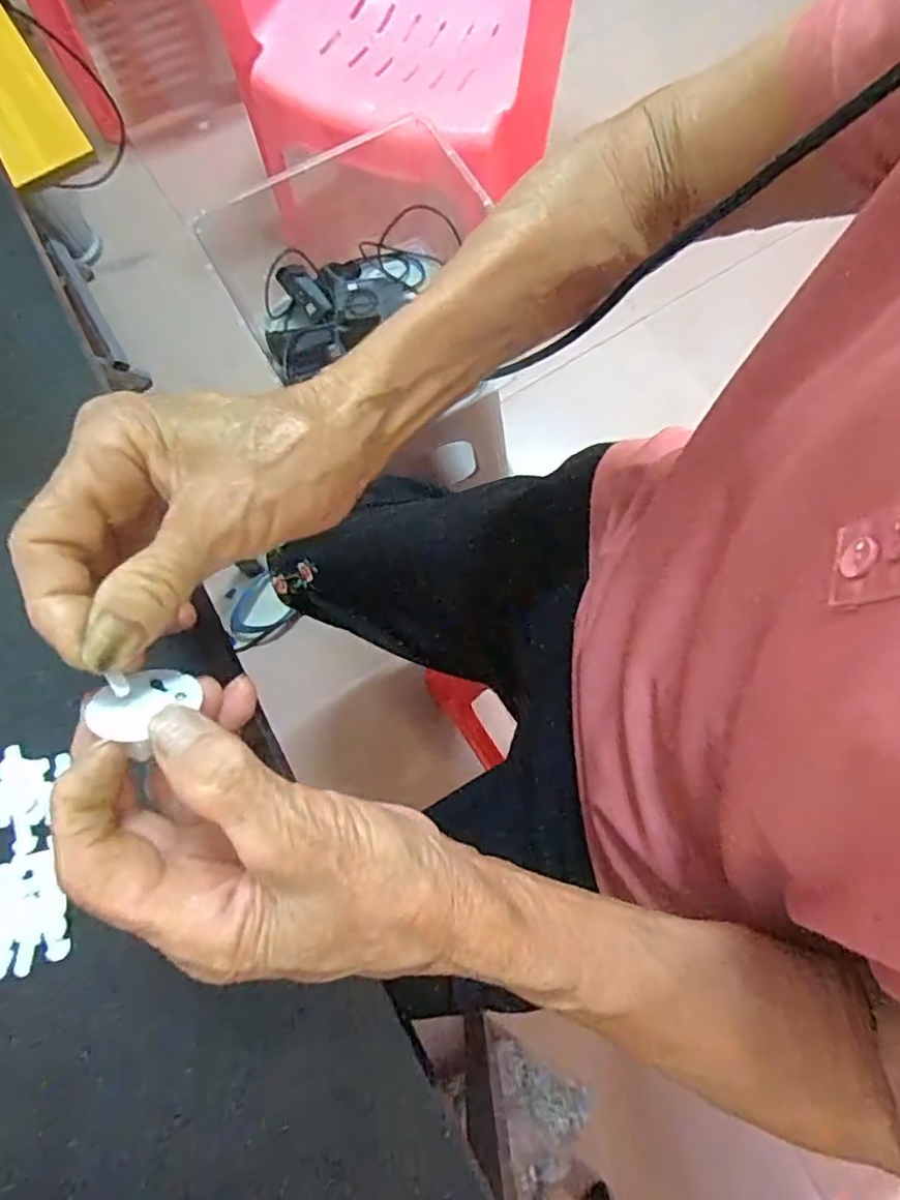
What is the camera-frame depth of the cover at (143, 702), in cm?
20.5
